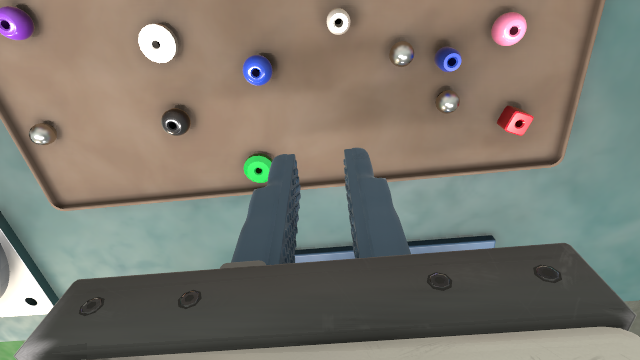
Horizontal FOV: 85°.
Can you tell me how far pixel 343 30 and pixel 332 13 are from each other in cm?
1.0

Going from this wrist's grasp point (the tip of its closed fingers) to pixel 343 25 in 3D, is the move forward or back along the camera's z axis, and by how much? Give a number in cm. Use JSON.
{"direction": "forward", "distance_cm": 2.1}

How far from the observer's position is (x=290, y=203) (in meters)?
0.13

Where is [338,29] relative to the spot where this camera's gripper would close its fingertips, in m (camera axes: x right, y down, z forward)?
(0.009, -0.075, 0.021)

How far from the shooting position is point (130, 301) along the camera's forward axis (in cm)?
7.3

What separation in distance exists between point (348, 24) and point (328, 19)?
1.1 cm

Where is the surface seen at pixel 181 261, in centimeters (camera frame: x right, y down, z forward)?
(-11.6, 6.8, 29.4)

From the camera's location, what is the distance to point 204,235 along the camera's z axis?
0.28 meters

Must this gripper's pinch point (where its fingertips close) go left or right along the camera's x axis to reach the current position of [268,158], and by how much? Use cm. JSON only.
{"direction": "left", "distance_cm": 3.5}

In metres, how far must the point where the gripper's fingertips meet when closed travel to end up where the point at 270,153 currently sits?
0.08

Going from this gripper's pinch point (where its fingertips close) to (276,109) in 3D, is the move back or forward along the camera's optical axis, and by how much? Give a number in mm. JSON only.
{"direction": "forward", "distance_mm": 60}

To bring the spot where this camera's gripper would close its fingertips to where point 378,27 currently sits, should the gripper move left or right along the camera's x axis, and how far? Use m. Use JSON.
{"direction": "right", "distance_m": 0.033}

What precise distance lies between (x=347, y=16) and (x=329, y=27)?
11 mm

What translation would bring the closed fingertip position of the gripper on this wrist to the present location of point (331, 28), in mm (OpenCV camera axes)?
(5, -75, 21)

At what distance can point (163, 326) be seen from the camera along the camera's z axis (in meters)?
0.07

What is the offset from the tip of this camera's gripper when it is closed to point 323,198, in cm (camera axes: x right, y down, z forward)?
(0.2, 1.9, 9.8)

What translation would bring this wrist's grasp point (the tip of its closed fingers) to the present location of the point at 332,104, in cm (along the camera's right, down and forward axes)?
(0.7, -4.3, 5.9)

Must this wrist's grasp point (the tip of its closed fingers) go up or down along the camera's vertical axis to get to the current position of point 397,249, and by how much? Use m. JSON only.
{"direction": "down", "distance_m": 0.024}

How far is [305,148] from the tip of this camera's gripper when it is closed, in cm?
7.6

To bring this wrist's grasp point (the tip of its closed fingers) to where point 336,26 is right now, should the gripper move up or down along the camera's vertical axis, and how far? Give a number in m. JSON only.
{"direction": "up", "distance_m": 0.077}
